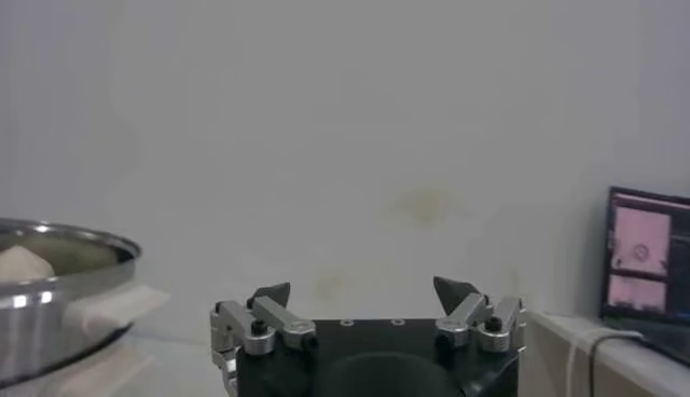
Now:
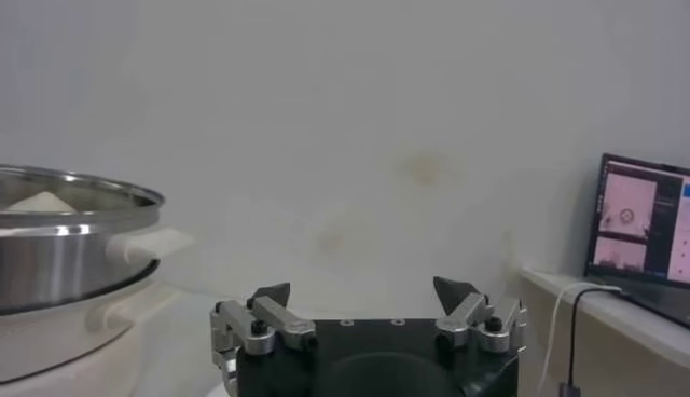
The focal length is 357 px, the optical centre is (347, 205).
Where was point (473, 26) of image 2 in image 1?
[468, 62]
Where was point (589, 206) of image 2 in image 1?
[599, 243]
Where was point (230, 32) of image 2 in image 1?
[222, 75]
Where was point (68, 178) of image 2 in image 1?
[41, 229]
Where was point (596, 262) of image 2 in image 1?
[612, 303]
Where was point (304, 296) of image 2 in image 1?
hidden
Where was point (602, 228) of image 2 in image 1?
[614, 265]
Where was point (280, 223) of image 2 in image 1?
[274, 267]
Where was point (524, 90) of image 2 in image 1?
[523, 124]
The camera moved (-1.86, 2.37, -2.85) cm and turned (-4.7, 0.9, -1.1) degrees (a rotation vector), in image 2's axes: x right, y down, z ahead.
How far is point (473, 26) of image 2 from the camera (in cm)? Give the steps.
Match in image 1: (468, 62)
Lens distortion: small
Without the rotation = (468, 62) rotated by (4.7, -0.9, 1.1) degrees = (469, 30)
Shift in x = 469 − 473 = -4 px, too small to triangulate
Depth ≈ 71.8 cm
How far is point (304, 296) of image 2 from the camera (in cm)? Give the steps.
Match in image 1: hidden, so can't triangulate
Depth ≈ 73.2 cm
